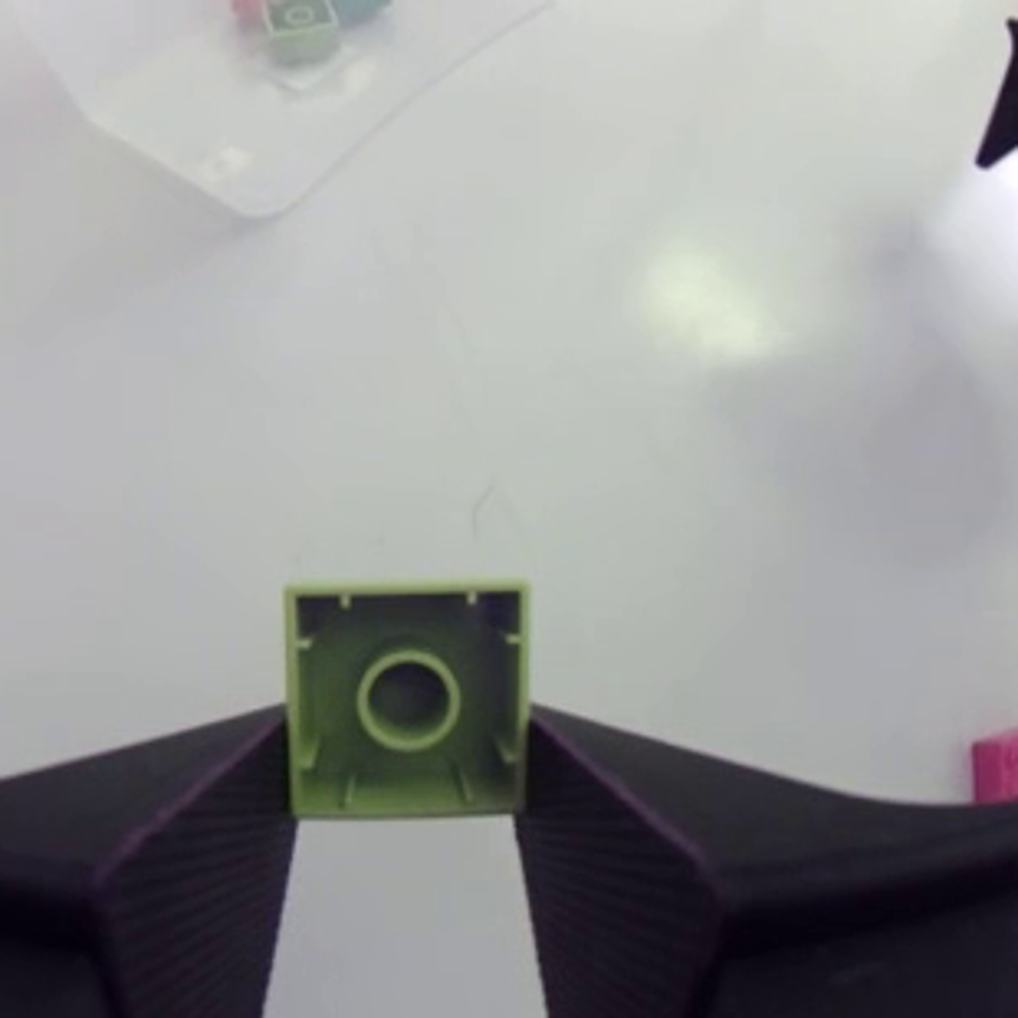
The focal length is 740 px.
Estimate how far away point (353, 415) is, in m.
0.266
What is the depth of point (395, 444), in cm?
26.4
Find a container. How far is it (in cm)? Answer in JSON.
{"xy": [192, 119], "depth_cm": 30.2}
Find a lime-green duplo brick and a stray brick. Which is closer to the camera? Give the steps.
Lime-green duplo brick: at (408, 697), depth ≈ 10.2 cm
Stray brick: at (1009, 766), depth ≈ 21.9 cm
Compare the depths: 10.2 < 21.9
Closer to the camera: lime-green duplo brick
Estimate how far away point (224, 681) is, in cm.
24.4
